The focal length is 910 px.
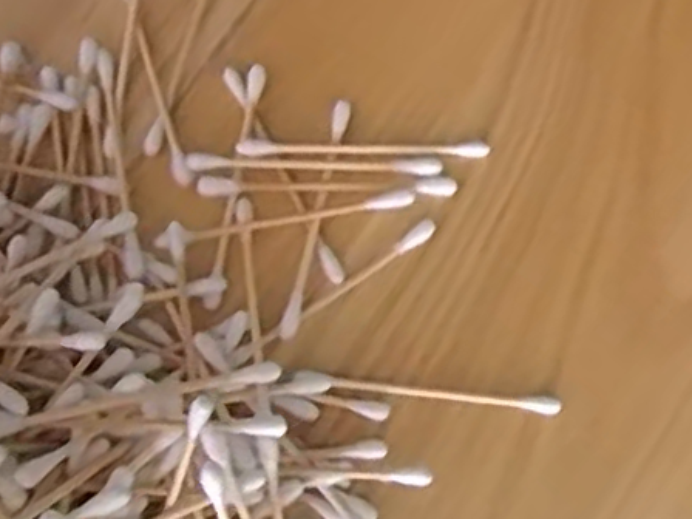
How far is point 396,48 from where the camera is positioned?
0.892 ft

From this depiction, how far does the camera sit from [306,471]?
0.24m

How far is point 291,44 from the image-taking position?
273 millimetres

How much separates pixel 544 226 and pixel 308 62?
84 millimetres

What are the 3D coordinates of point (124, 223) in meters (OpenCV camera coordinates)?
(-0.060, -0.010, 0.245)

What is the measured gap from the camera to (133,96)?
270mm

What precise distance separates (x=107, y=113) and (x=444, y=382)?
0.12 metres

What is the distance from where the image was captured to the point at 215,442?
20.3 cm

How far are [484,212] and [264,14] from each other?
8.9cm

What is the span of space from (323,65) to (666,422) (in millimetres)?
140

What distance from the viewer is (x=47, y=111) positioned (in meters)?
0.26

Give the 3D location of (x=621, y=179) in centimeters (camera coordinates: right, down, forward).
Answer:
(7.9, -2.3, 26.5)

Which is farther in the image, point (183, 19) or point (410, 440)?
point (183, 19)

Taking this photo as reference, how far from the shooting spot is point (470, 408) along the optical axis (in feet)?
0.82

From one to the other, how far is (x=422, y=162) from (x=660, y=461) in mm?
104

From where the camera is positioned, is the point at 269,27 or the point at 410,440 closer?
the point at 410,440

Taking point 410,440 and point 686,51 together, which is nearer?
point 410,440

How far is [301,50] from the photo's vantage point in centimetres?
27.3

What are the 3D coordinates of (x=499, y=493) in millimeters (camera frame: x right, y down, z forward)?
(41, 63, 247)

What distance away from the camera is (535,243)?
0.26 metres
